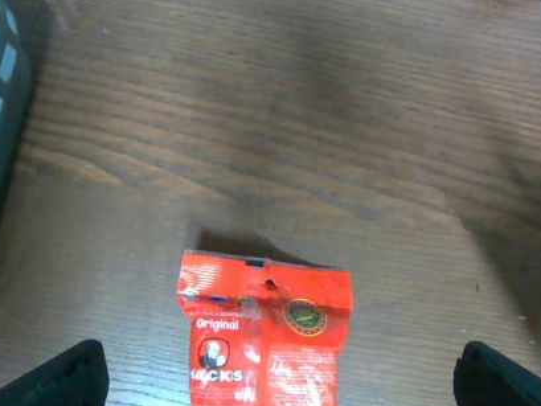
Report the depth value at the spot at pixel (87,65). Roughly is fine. Approximately 31 centimetres
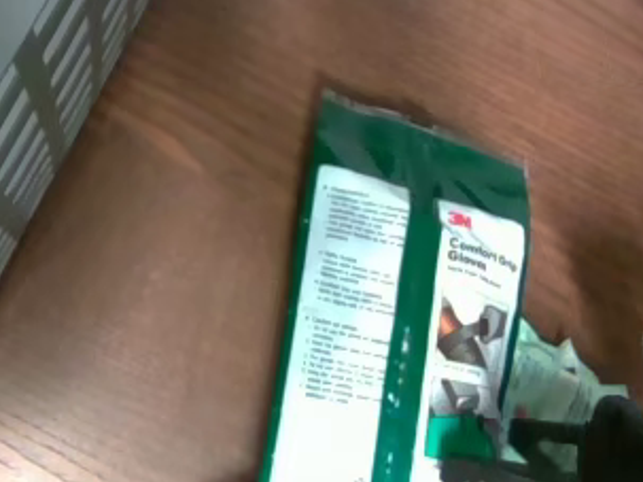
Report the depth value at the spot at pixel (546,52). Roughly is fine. Approximately 45 centimetres
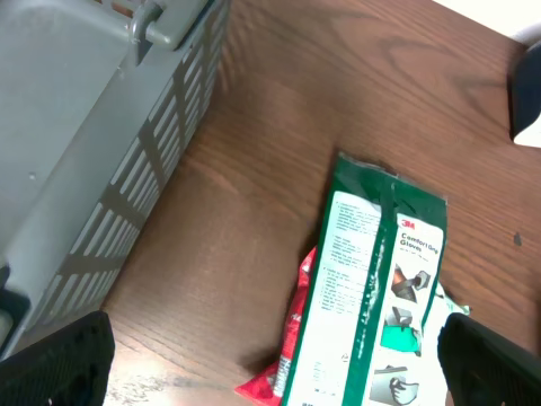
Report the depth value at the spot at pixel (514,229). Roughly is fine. Approximately 44 centimetres
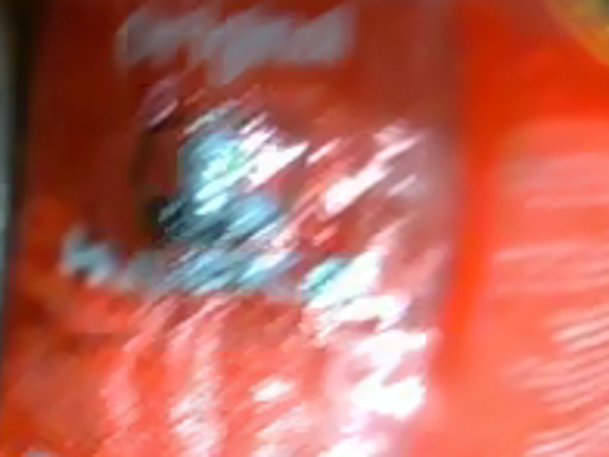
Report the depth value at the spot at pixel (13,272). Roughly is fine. Approximately 12 centimetres
